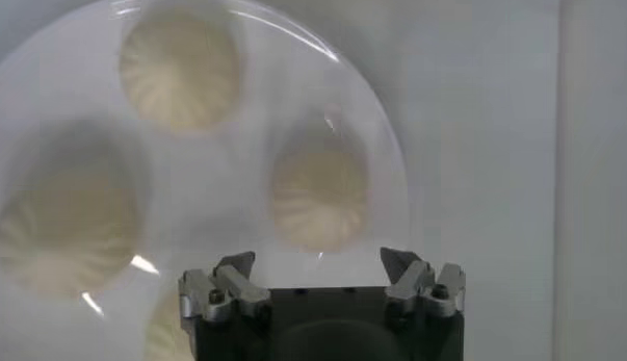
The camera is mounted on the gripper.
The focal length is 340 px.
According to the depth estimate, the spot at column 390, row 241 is 28.8cm from the camera.
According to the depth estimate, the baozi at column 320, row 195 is 28.4cm from the camera.
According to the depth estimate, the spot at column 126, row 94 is 23.9cm from the camera.
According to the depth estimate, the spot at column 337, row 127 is 28.1cm from the camera.
